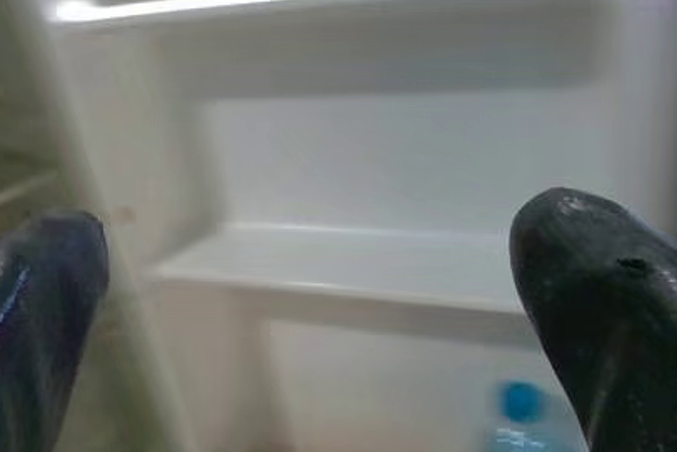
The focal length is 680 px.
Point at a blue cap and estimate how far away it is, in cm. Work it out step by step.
Pixel: (521, 397)
Endpoints: (501, 402), (544, 402)
Span in pixels = 544 - 501 = 43 px
True span ~ 3.0 cm
Depth = focal length * true span / span in pixels = 680 * 3.0 / 43 = 47.4 cm
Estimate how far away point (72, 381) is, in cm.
8.9
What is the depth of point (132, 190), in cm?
49.6
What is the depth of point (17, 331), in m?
0.07
